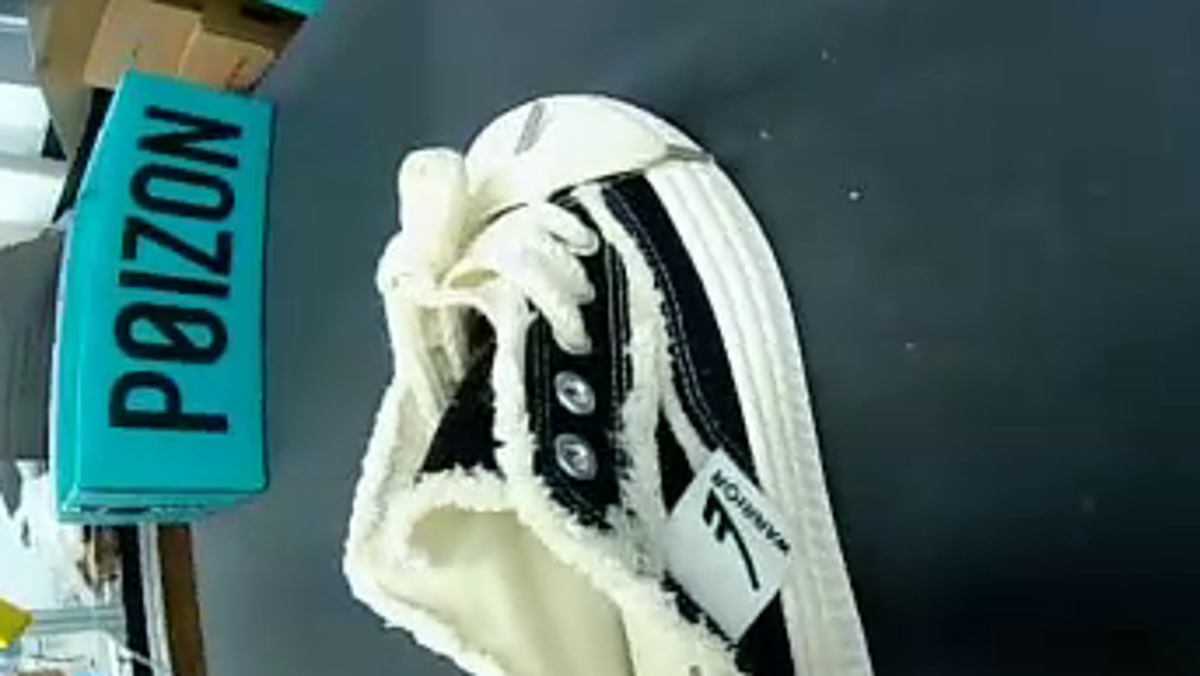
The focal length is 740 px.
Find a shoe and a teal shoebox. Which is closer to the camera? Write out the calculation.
Shoe: at (593, 523), depth: about 14.9 cm
Teal shoebox: at (159, 348), depth: about 45.6 cm
Compare the depths: 14.9 < 45.6
Closer to the camera: shoe
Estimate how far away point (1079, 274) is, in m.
0.15
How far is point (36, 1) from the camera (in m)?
1.39
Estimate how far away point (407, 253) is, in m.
0.19
